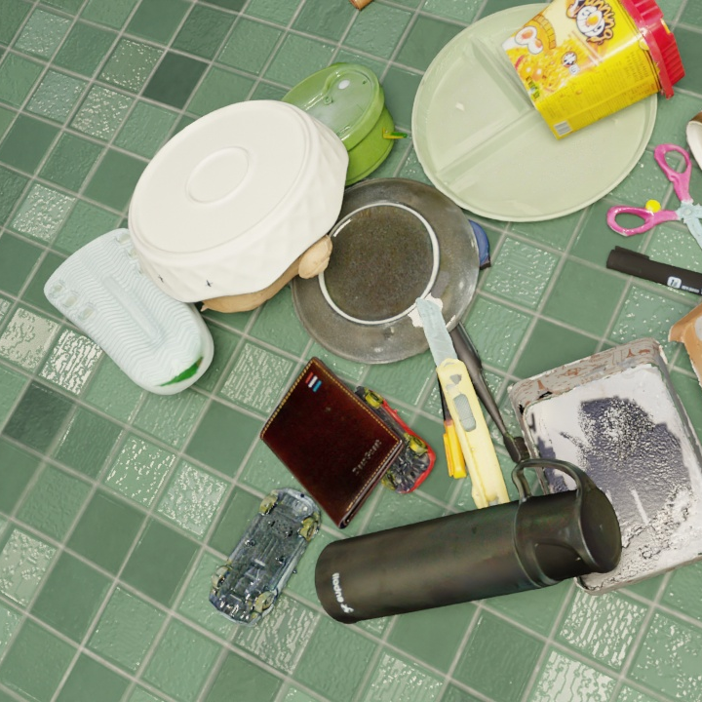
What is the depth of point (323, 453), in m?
0.766
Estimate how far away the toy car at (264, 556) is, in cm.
76.9
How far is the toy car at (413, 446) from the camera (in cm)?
77.6
